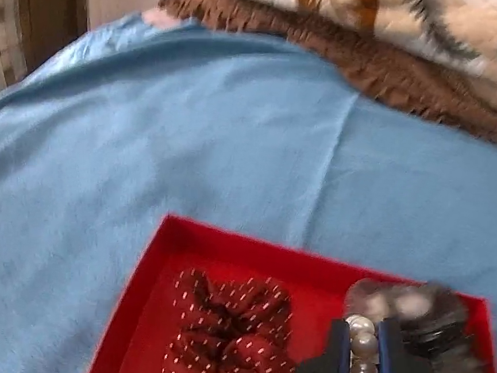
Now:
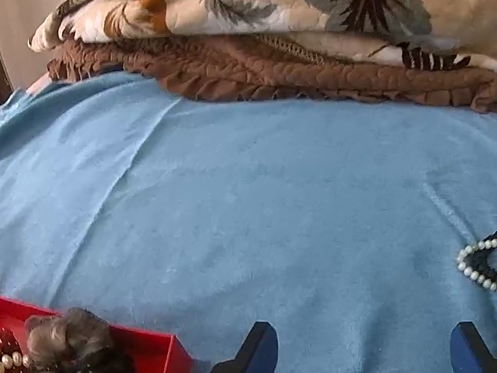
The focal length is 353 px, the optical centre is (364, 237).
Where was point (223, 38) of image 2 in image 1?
[411, 57]
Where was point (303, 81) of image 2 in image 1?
[469, 117]
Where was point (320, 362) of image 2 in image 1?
out of view
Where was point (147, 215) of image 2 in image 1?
[383, 197]
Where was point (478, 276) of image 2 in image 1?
out of view
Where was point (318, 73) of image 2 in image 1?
[484, 117]
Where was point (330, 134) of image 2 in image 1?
[494, 170]
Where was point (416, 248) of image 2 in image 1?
out of view
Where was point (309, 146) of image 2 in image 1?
[485, 176]
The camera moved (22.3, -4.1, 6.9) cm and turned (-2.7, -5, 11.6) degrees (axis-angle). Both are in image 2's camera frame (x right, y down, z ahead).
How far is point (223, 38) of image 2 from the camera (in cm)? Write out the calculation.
Same point in image 1: (411, 57)
Lens distortion: too large to triangulate
Depth ≈ 35.9 cm
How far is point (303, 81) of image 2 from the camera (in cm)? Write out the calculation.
Same point in image 1: (469, 117)
Lens distortion: too large to triangulate
Depth ≈ 38.3 cm
